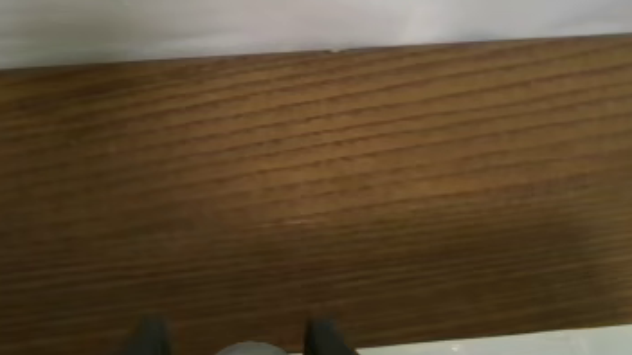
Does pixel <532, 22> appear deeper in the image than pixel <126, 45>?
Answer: Yes.
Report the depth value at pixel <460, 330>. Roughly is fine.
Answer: 23 centimetres.
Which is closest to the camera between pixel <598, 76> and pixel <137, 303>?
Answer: Pixel <137, 303>.
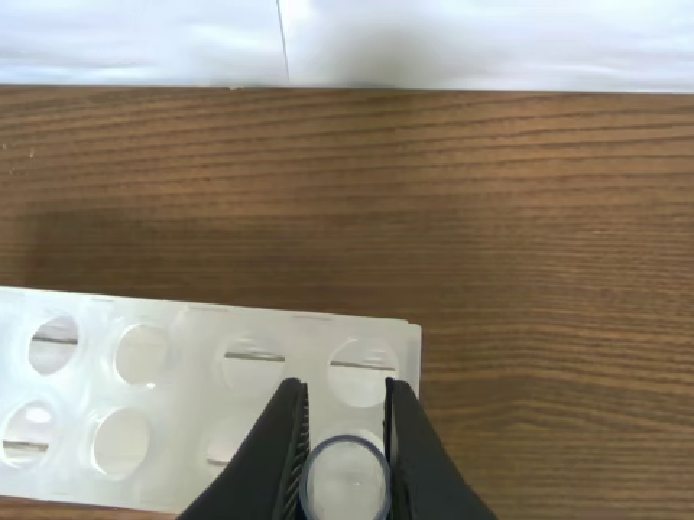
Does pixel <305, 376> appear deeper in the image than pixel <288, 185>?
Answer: No.
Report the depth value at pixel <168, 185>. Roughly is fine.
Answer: 25 centimetres.
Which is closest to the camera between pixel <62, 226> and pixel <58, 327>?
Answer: Pixel <58, 327>.
